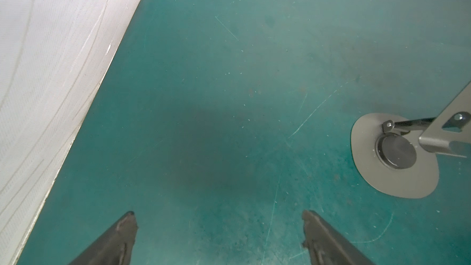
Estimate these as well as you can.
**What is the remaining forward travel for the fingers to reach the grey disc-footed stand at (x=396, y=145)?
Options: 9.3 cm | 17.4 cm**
9.3 cm

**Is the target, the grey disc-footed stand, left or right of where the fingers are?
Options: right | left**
right

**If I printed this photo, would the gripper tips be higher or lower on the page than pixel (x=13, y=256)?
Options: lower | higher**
higher

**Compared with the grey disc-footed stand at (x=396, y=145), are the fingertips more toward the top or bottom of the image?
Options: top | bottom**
bottom

